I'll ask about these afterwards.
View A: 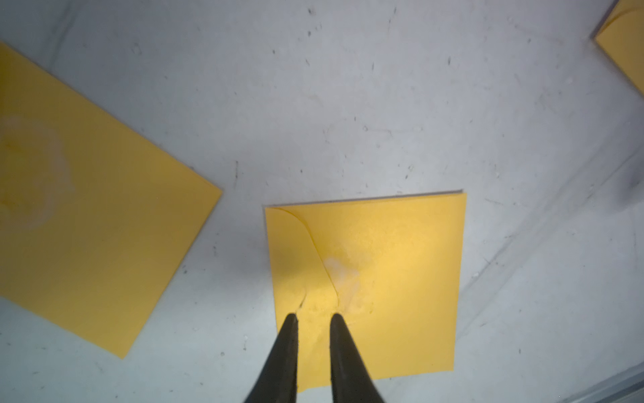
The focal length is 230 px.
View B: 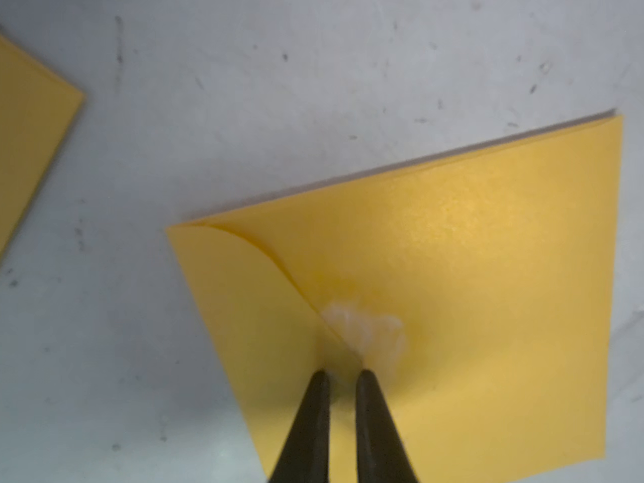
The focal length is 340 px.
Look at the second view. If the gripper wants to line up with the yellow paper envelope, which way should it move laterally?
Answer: right
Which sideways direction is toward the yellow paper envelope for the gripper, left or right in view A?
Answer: left
